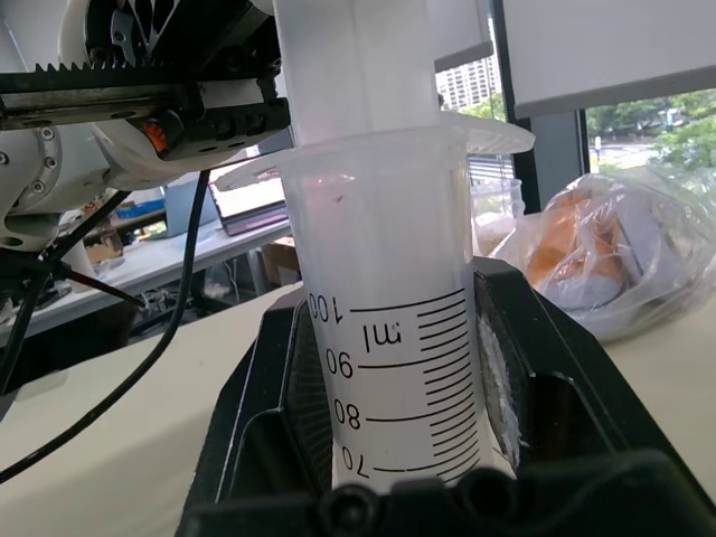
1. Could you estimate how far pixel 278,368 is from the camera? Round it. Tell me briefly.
I'd estimate 3 inches.
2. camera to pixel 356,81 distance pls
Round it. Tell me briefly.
It's roughly 3 inches from the lens.
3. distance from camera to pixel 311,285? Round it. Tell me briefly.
Around 3 inches.
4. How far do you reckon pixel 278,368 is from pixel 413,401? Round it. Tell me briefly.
Around 1 inch.
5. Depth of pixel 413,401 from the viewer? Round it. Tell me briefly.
3 inches from the camera.
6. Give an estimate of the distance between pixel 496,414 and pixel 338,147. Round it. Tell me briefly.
Best guess: 2 inches.
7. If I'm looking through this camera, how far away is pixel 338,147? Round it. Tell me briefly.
It's roughly 3 inches from the lens.
